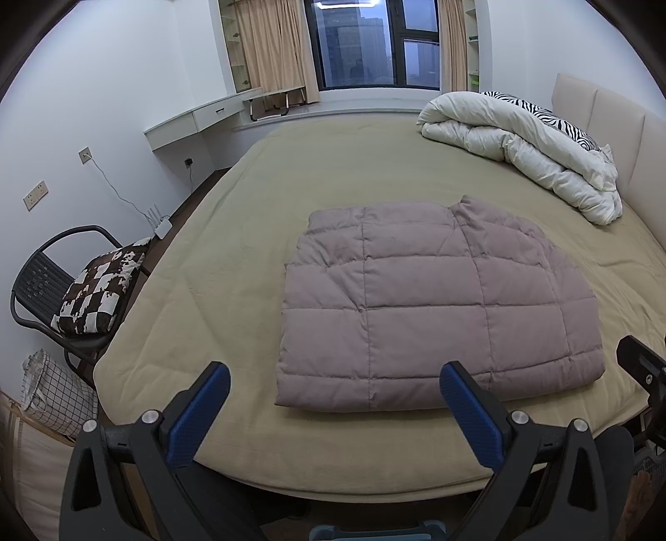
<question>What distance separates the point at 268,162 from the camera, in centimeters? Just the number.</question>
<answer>90.0</answer>
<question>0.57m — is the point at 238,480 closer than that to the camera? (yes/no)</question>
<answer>Yes</answer>
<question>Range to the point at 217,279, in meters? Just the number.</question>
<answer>0.451</answer>
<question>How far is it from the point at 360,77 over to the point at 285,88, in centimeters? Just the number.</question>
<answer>91.4</answer>
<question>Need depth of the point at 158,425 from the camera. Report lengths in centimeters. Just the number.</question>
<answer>6.0</answer>
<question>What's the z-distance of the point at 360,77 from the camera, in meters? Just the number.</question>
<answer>2.314</answer>
